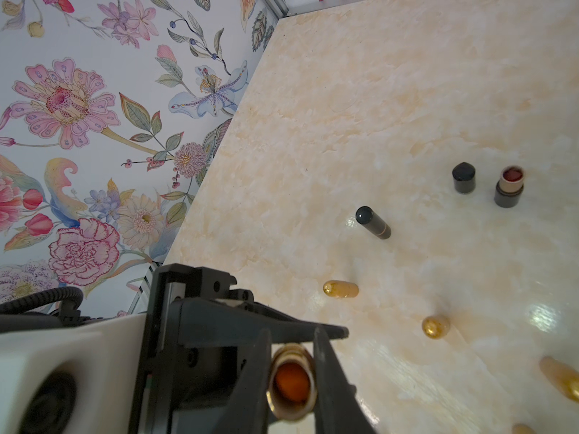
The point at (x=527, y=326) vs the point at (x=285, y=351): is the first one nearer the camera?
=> no
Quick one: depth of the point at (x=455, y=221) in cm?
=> around 27.9 cm
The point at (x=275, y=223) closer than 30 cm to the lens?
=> no
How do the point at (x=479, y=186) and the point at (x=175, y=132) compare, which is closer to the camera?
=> the point at (x=479, y=186)
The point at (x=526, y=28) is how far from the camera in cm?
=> around 28.4 cm
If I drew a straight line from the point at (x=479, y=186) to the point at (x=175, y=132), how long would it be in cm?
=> around 61.2 cm
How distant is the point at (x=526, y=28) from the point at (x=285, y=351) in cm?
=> around 43.5 cm
